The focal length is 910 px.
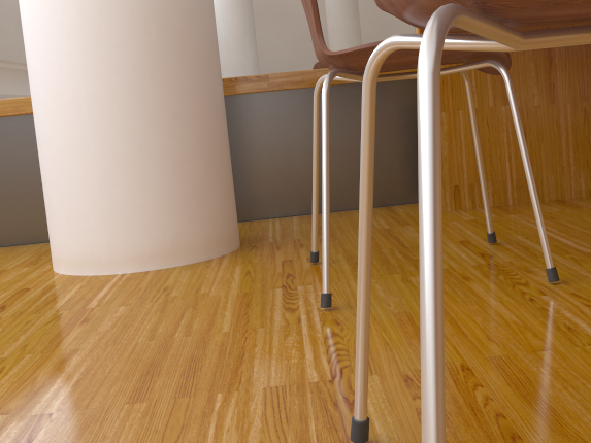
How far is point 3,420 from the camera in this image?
1.06 metres

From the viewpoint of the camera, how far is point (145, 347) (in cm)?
132

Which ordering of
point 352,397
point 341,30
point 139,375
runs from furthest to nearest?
point 341,30
point 139,375
point 352,397

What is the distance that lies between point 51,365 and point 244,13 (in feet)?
26.2

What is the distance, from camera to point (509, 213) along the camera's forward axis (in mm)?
2230

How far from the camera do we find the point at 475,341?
116 cm

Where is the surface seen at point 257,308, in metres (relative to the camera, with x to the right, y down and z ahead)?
(-0.06, 0.14, 1.49)

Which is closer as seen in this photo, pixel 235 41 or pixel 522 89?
pixel 522 89

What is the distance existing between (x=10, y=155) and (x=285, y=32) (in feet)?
36.1

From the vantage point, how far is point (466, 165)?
2.37 metres

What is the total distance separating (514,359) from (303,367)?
25 cm

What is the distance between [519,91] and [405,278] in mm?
960

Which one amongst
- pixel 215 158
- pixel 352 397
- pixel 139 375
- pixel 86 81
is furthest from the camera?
pixel 215 158

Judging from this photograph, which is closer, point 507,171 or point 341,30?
point 507,171

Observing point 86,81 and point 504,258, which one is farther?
point 86,81

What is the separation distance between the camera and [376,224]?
7.52 ft

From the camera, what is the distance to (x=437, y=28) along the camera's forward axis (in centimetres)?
47

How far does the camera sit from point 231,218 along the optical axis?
210 cm

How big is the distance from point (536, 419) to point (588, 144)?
5.39 feet

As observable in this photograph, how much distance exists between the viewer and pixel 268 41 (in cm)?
1328

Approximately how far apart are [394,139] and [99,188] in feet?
3.21

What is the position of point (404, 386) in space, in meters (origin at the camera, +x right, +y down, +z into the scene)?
(0.12, 0.18, 1.01)

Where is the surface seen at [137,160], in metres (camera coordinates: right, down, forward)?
(-0.33, -0.13, 1.93)
